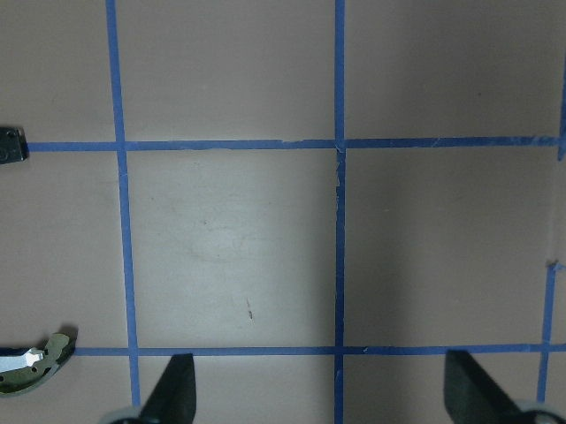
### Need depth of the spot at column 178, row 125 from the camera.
Relative to the camera, the spot at column 178, row 125 sits at a depth of 18 inches.

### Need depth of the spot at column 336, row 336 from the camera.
Relative to the camera, the spot at column 336, row 336 sits at a depth of 19 inches.

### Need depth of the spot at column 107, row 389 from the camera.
Relative to the camera, the spot at column 107, row 389 sits at a depth of 19 inches.

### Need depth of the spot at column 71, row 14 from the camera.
Relative to the camera, the spot at column 71, row 14 sits at a depth of 17 inches.

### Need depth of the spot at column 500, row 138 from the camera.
Relative to the camera, the spot at column 500, row 138 sits at a depth of 18 inches.

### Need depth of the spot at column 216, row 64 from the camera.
Relative to the camera, the spot at column 216, row 64 sits at a depth of 17 inches.

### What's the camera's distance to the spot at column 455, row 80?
The z-distance from the camera to the spot at column 455, row 80 is 17 inches.

